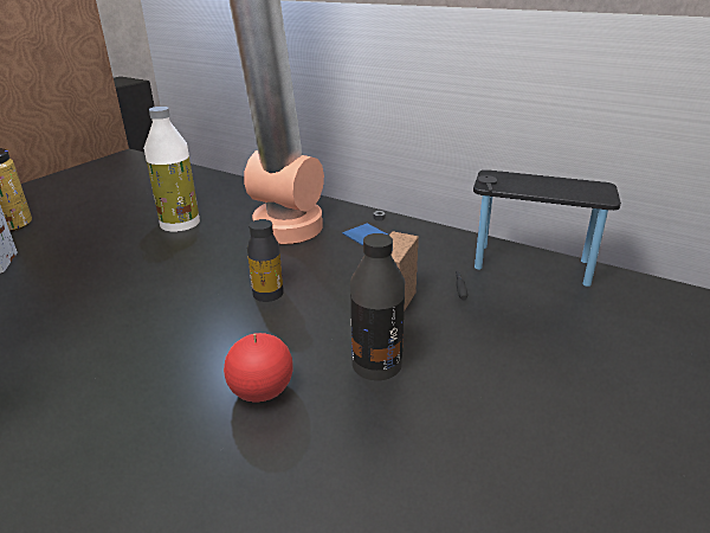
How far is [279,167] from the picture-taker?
31.86 inches

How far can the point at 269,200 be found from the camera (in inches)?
33.51

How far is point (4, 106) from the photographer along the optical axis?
1.049m

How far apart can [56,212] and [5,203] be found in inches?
3.95

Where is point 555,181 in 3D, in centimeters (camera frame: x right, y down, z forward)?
(28.9, -12.2, 74.3)

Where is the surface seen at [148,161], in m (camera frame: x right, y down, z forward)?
(-0.336, -0.171, 0.852)

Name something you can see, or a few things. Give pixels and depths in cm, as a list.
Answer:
- tile (361, 232): 88.9 cm
- bottle (376, 310): 54.1 cm

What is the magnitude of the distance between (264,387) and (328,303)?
8.04 inches

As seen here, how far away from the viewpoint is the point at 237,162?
1299mm

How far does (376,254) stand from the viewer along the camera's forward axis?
52.2 centimetres

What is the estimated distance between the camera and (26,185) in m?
1.097

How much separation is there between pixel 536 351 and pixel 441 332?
0.114 meters

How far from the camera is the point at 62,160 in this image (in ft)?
3.878

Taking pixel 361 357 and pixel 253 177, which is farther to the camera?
pixel 253 177

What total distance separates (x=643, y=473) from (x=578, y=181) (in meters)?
0.407

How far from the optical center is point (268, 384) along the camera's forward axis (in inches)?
20.99
